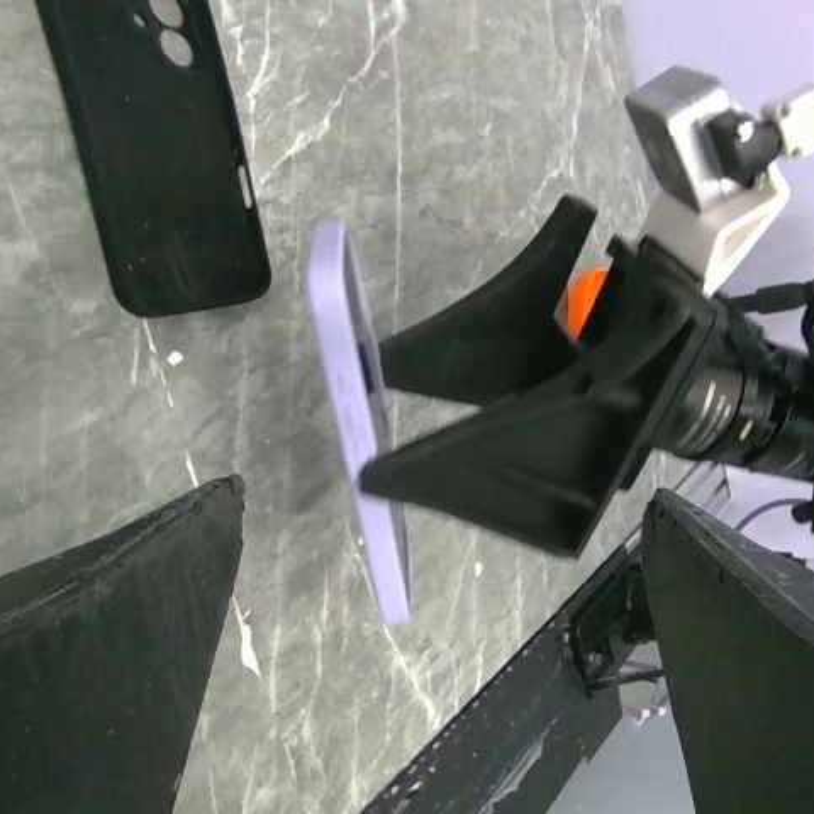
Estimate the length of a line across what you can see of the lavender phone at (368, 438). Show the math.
Physical span ≈ 15.3 cm
Endpoints: (320, 222), (409, 619)
Apparent span = sqrt((409 - 320)^2 + (619 - 222)^2) = 407 px
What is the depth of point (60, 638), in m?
0.08
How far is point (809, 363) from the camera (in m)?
0.28
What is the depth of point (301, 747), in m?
0.36
